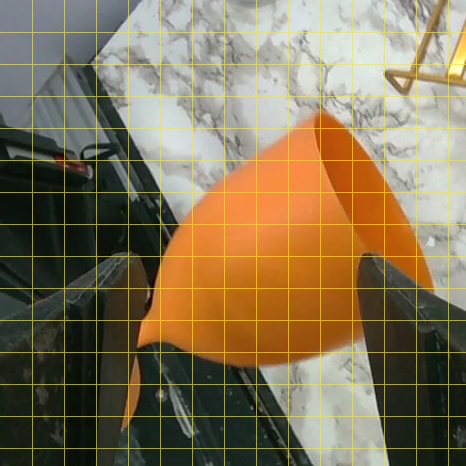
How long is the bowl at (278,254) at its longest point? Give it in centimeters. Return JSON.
{"result_cm": 11.8}
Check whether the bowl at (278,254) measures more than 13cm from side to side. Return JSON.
{"result": false}
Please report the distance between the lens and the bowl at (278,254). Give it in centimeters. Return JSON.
{"result_cm": 16.3}
